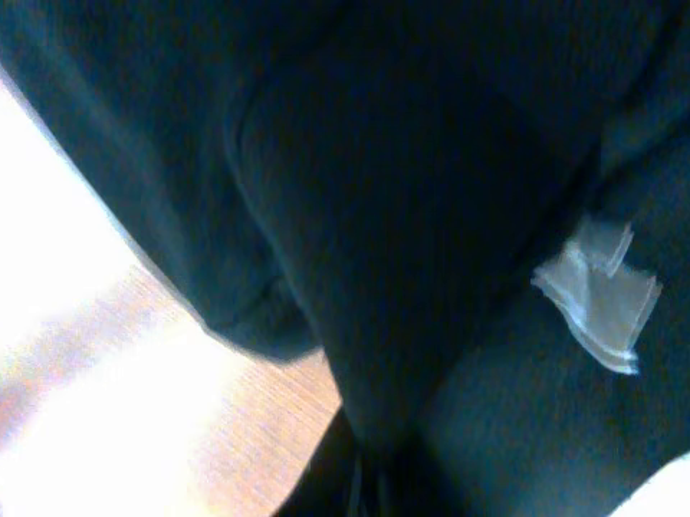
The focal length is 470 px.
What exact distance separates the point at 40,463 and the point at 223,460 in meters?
0.13

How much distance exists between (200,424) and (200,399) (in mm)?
12

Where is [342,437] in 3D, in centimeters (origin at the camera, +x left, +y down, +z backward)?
(0.0, 2.9, -7.6)

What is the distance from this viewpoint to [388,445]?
0.237ft

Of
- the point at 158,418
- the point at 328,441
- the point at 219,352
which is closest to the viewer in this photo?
the point at 328,441

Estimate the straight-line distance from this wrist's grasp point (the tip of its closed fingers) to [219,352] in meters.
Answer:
0.10

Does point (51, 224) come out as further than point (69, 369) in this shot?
No

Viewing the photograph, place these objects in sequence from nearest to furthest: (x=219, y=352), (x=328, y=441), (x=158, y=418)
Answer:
(x=328, y=441) → (x=219, y=352) → (x=158, y=418)

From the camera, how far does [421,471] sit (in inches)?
2.54

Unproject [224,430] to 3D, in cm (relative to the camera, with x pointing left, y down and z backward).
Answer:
(4.8, 6.9, -19.0)

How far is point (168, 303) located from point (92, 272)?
40 millimetres

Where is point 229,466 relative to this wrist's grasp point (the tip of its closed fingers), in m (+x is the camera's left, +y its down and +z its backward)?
(0.052, 0.051, -0.099)

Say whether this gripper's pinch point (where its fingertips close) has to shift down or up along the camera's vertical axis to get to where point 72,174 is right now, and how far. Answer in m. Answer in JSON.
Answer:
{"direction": "up", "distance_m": 0.067}

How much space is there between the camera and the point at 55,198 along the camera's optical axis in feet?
0.63

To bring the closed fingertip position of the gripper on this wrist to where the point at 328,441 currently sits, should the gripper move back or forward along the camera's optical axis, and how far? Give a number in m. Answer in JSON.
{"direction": "back", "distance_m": 0.020}

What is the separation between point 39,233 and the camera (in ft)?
0.66

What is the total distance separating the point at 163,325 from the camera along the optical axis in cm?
18.7

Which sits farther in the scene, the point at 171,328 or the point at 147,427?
the point at 147,427

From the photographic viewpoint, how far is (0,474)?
10.78 inches

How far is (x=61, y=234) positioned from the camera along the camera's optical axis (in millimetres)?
197

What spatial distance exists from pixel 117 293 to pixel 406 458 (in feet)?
0.53

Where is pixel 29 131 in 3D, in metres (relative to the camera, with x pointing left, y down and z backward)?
(0.124, -0.050, -0.188)

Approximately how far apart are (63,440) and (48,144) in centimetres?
14.7

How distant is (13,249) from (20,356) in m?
0.06

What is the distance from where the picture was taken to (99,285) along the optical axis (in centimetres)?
19.5

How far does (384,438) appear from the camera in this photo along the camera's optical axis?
0.246 feet

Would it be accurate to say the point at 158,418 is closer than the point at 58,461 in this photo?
Yes
